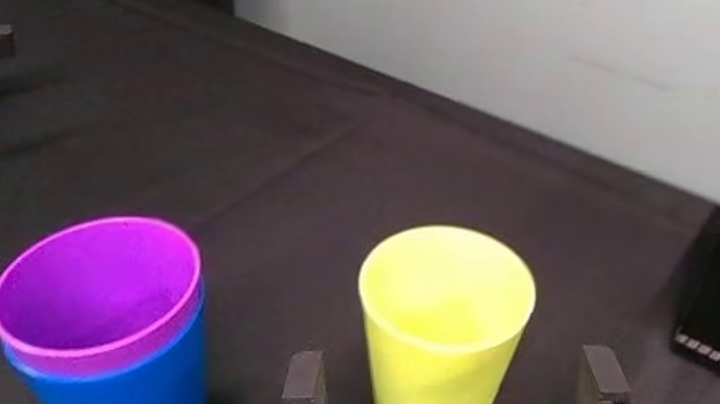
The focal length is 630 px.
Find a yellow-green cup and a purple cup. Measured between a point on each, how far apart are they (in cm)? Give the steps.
Yellow-green cup: at (446, 294), depth: about 26.5 cm
Purple cup: at (108, 287), depth: about 24.0 cm
Offset across the image: about 13.0 cm
Depth offset = 26.5 - 24.0 = 2.5 cm
Straight-line distance = sqrt(offset across the image^2 + depth offset^2) = sqrt(13.0^2 + 2.5^2) = 13.2 cm
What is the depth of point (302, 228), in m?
0.378
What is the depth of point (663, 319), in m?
0.333
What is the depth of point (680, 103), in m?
0.667
